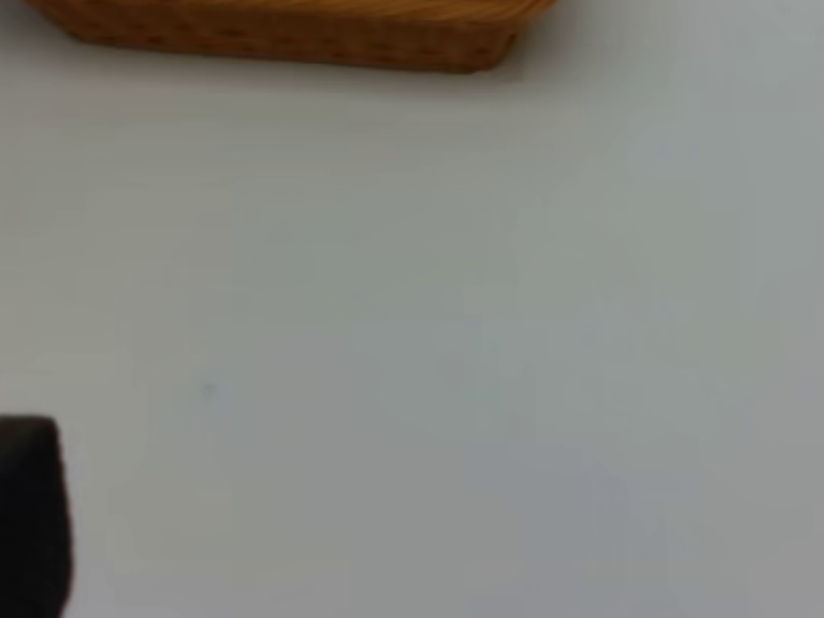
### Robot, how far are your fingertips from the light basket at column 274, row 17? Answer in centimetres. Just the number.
44.3

